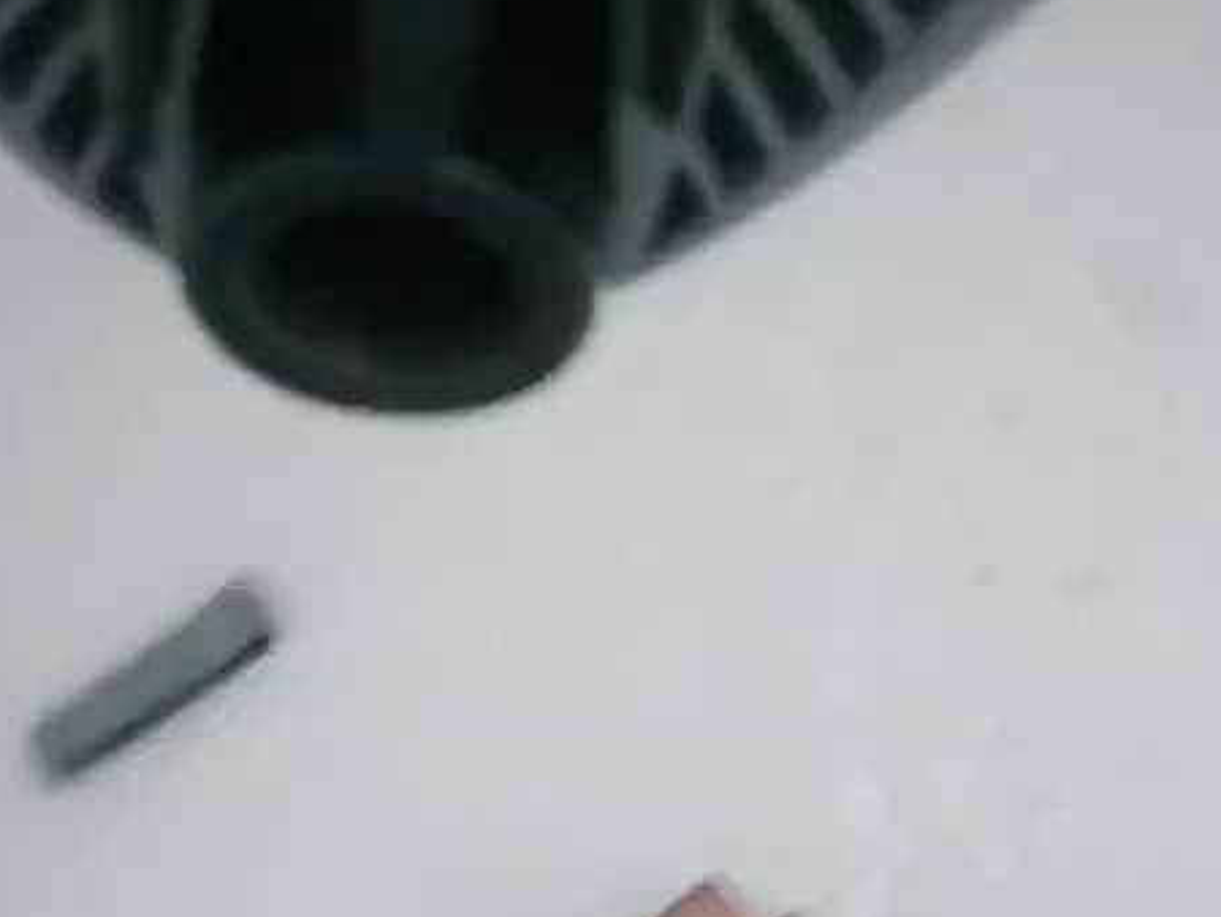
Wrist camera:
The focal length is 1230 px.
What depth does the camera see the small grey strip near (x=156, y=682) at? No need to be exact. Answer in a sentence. Along the camera's viewing axis, the small grey strip near (x=156, y=682) is 25 centimeters out.
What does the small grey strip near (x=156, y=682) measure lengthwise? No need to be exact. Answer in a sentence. Along its longest axis, the small grey strip near (x=156, y=682) measures 6 centimeters.
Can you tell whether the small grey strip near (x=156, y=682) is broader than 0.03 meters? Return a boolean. false
